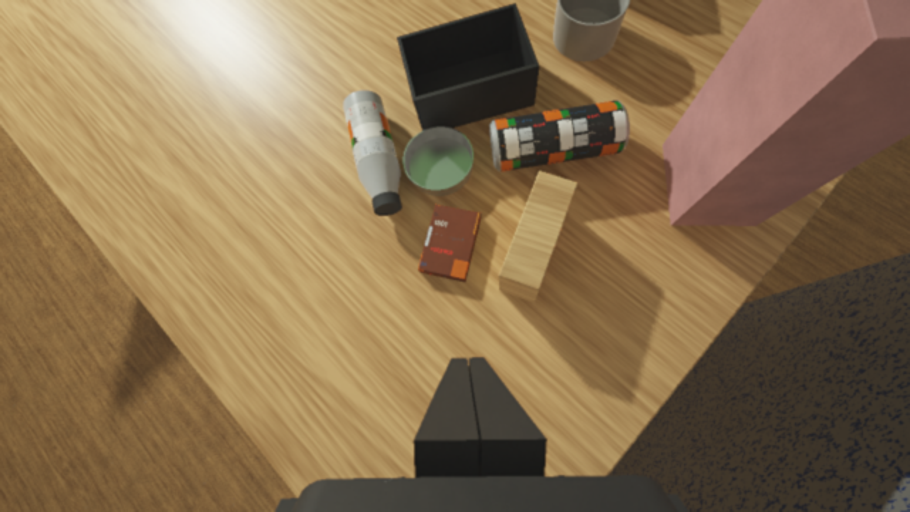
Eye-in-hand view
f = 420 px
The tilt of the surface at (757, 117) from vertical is 0°.
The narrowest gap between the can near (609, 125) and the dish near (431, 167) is 2.1 centimetres.
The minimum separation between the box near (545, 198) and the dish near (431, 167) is 7.2 centimetres.
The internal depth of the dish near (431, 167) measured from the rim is 1.8 centimetres.
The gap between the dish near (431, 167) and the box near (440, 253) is 1.3 centimetres.
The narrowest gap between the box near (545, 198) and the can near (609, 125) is 2.7 centimetres.
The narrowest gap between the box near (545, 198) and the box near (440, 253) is 3.5 centimetres.
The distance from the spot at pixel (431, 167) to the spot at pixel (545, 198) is 14.6 centimetres.
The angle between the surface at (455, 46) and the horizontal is 90°.
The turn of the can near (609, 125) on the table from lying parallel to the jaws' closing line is 6°.
